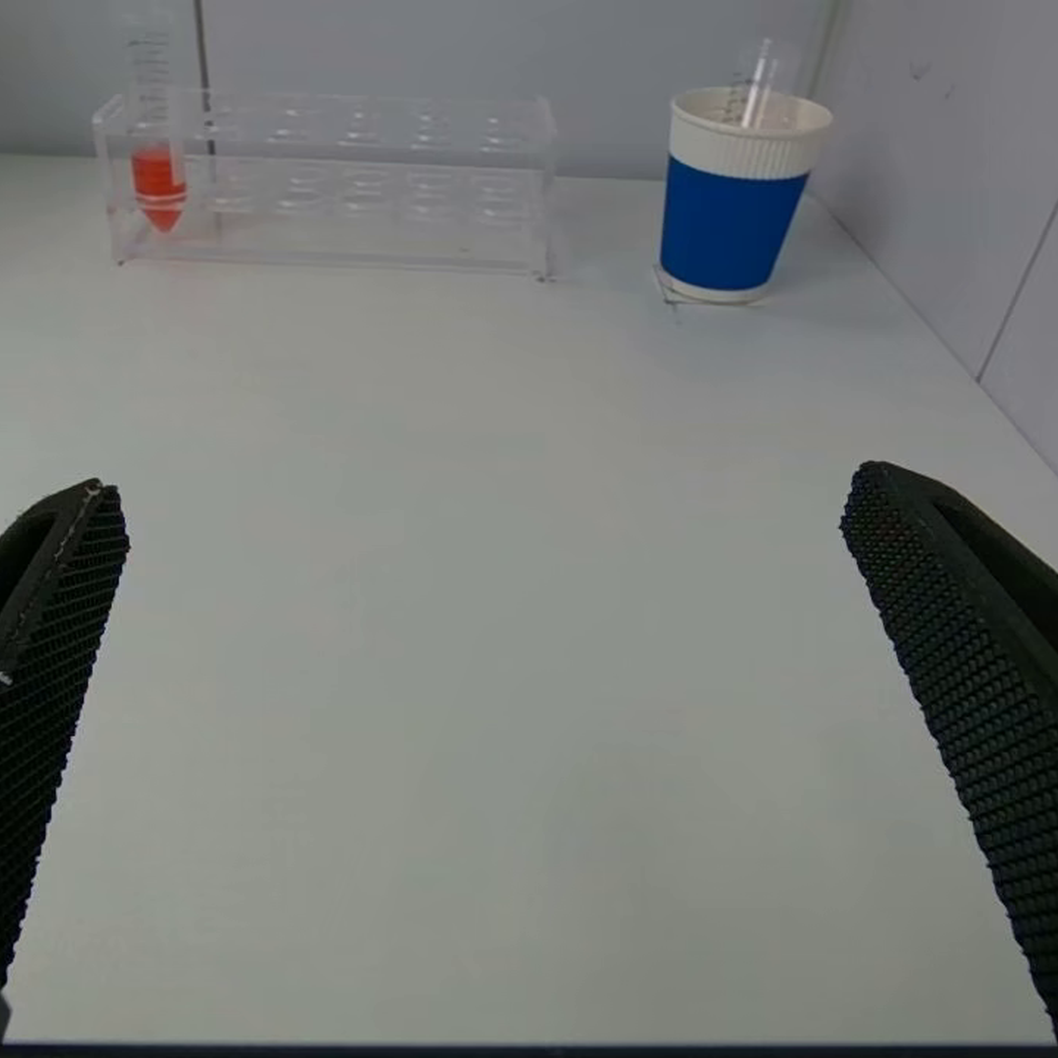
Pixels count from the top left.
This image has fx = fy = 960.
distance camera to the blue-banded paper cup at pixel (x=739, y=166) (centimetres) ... 45.2
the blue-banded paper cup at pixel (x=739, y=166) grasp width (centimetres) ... 6.3
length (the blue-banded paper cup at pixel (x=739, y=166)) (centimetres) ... 8.9
